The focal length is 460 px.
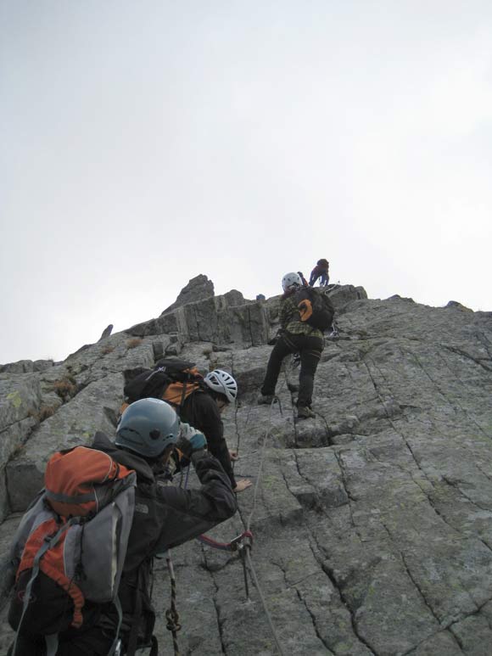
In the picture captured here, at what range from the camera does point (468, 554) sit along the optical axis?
6.18 metres

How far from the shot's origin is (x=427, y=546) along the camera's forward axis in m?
6.49

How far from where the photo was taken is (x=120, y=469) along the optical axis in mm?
3842

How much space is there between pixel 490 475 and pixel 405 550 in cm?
261

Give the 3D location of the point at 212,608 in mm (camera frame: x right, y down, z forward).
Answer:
(-447, 3747, 6082)

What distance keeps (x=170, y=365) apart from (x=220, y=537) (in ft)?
9.64

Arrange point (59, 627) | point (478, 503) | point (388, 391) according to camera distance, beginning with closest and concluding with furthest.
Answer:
point (59, 627) < point (478, 503) < point (388, 391)

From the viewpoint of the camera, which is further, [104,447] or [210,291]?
[210,291]

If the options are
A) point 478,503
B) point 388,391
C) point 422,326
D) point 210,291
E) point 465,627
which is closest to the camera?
point 465,627

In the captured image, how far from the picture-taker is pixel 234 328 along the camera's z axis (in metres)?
21.3

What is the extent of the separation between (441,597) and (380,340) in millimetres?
10788

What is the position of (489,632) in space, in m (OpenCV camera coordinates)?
(2.67, 3.33, 4.99)

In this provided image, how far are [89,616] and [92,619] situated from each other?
59 mm

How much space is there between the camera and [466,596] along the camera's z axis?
553cm

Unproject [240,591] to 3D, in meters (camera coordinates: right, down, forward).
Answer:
(-0.08, 3.67, 6.36)

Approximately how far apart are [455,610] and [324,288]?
22.6 metres

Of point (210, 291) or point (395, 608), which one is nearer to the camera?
point (395, 608)

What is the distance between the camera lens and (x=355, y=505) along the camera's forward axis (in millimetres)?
7922

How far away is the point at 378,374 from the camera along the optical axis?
13305 mm

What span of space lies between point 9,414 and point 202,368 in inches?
269

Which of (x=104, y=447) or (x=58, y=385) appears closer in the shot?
(x=104, y=447)

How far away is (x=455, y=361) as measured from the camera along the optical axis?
13.5 metres

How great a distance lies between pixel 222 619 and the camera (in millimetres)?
5848
